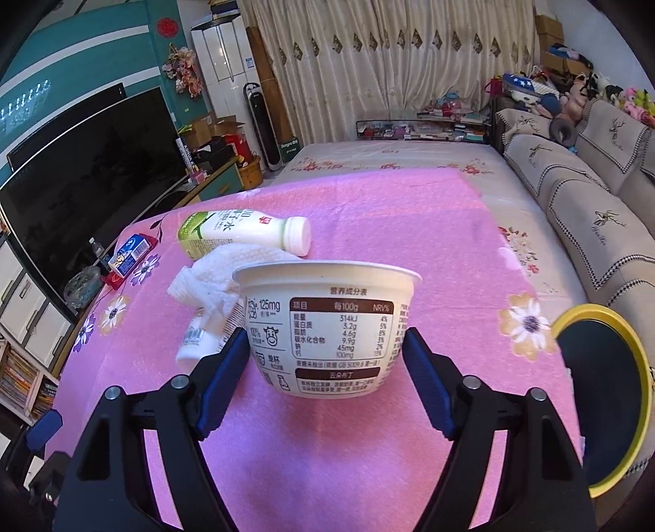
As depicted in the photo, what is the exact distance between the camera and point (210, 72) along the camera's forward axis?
5.451 feet

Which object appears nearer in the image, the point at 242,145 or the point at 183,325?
the point at 183,325

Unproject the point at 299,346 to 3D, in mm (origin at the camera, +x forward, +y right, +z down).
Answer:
(90, -9, 29)

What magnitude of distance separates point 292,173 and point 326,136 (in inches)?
41.82

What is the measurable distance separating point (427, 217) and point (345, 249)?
10.3cm

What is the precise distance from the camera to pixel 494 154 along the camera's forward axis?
5.085 ft

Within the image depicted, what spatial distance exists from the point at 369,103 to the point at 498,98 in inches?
52.77

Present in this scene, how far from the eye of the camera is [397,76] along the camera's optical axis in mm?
1927

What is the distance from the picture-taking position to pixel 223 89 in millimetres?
1830

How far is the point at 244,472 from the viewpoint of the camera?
12.4 cm

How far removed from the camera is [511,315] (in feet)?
0.547

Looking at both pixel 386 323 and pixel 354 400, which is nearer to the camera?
pixel 386 323

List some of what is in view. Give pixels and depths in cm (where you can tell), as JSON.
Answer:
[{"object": "yellow-rimmed dark bin", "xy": [602, 413]}, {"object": "crumpled white paper towel", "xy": [220, 273], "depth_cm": 17.5}]

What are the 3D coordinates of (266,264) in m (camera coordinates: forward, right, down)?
(0.094, -0.022, -0.001)

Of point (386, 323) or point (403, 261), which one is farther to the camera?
point (403, 261)

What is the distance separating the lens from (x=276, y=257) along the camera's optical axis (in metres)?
0.217

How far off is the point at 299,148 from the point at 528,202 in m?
2.293

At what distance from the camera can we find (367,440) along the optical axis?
5.22 inches
